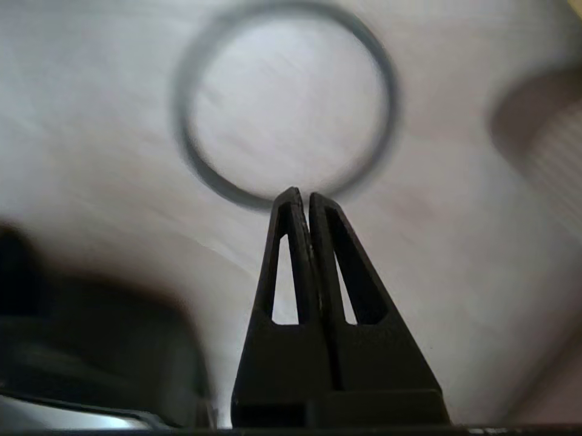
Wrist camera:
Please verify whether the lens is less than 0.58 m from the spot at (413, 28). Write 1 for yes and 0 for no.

1

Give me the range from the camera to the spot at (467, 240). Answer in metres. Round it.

0.62 m

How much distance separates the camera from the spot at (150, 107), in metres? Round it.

0.43 m

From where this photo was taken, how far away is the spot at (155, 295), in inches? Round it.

24 in

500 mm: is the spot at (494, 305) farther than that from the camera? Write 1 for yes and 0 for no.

1

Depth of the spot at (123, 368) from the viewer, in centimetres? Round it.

39 cm

